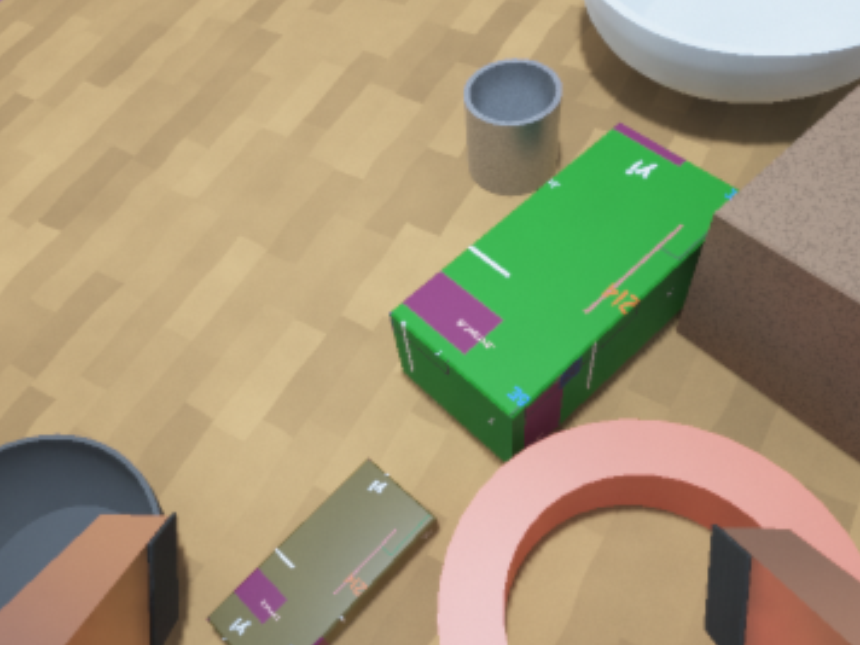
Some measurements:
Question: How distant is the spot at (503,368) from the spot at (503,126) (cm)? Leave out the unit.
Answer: 10.0

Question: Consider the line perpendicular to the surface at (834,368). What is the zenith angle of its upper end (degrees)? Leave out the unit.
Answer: 90

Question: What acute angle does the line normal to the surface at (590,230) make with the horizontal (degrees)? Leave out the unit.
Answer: 90

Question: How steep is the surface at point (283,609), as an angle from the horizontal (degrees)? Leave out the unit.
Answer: 0

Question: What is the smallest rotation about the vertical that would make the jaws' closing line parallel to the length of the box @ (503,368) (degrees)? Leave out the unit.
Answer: 43

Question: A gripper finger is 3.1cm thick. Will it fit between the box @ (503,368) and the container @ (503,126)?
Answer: No

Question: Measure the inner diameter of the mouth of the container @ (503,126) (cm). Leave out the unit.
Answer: 3.1

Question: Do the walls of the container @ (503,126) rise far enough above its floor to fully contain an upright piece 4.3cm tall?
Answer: No

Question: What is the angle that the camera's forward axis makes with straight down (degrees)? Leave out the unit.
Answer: 34

